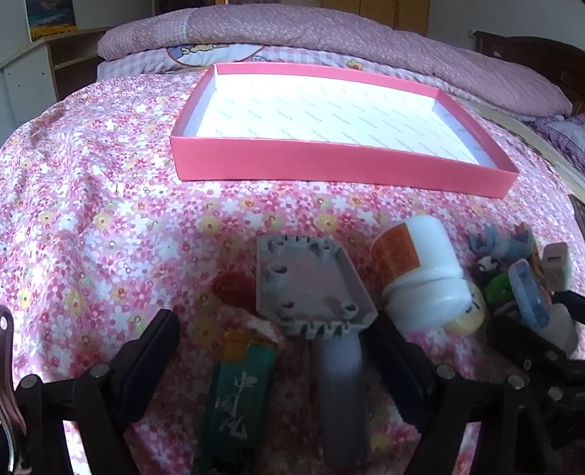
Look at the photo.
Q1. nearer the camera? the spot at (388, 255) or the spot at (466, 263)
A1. The spot at (388, 255).

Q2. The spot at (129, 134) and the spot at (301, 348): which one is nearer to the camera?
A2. The spot at (301, 348).

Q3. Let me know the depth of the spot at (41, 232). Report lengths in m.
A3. 0.124 m.

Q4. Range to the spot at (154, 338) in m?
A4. 0.083 m.

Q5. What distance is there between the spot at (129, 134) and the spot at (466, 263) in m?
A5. 0.291 m.

